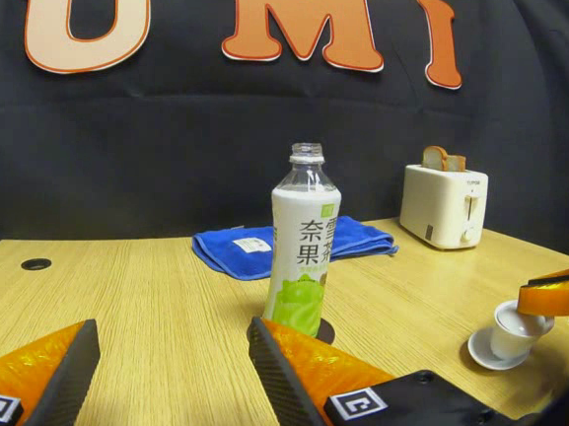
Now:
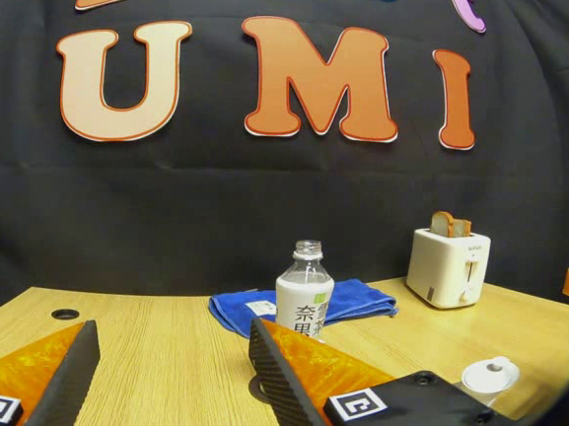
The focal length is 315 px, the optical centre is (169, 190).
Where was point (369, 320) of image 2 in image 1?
[368, 259]
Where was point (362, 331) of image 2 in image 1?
[363, 270]
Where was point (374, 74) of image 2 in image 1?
[356, 7]
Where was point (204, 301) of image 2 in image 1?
[187, 241]
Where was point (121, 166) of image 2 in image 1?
[91, 97]
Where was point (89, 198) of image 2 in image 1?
[56, 135]
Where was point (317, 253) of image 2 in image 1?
[317, 156]
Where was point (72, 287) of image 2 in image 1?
[45, 236]
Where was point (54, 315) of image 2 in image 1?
[24, 266]
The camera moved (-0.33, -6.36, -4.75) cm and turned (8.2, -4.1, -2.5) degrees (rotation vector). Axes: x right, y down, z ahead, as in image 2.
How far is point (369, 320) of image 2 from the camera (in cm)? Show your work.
In image 1: (368, 259)
Lens distortion: too large to triangulate
Depth by eye ≈ 45.1 cm
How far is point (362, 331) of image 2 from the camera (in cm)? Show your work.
In image 1: (363, 270)
Lens distortion: too large to triangulate
Depth by eye ≈ 41.7 cm
